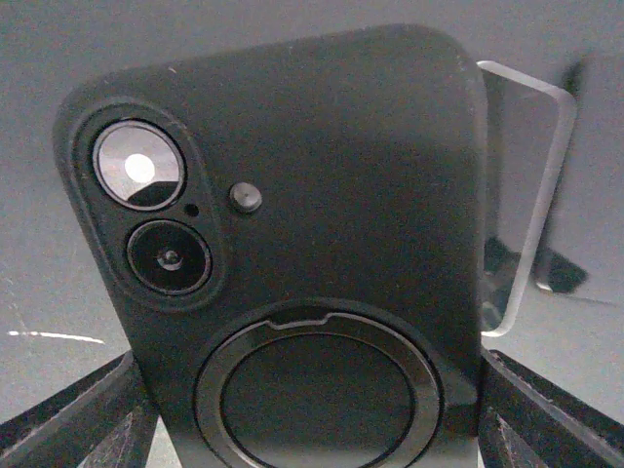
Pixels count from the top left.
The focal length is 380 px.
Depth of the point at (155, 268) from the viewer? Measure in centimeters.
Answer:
Estimated at 8.0 centimeters.
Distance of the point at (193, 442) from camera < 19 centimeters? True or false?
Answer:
true
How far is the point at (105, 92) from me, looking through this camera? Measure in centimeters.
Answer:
The camera is 7.0 centimeters from the point at (105, 92).
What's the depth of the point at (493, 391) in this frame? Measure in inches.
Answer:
Estimated at 3.5 inches.
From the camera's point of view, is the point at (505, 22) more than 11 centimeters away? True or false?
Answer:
true
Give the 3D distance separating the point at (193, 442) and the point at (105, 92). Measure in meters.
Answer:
Estimated: 0.080 meters.
